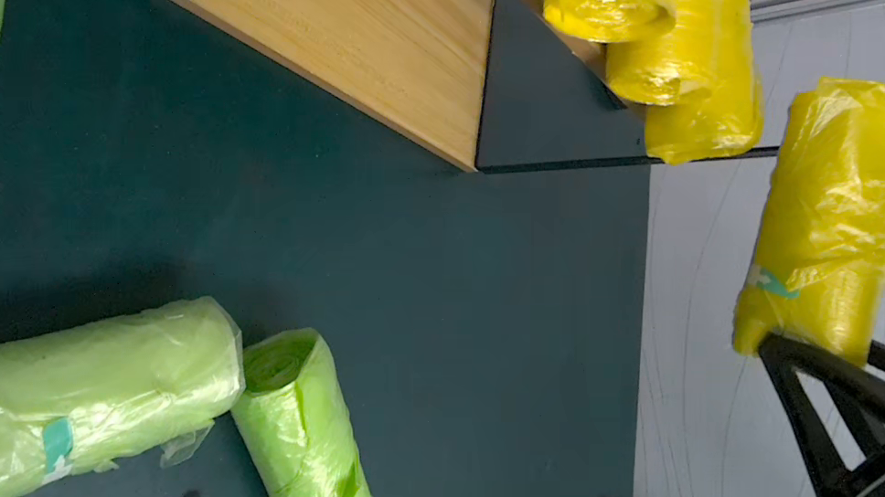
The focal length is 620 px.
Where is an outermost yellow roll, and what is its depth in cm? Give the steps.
Position in the image: (855, 132)
Edges: (799, 339), (870, 83)
Size in pixels = sqrt((870 - 799)^2 + (339 - 83)^2) = 266 px
True size ≈ 11.8 cm
Distance from the camera = focal length * true size / size in pixels = 620 * 11.8 / 266 = 27.5 cm
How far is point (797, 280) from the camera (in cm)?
29.5
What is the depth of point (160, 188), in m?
0.304
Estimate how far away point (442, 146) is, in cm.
46.5
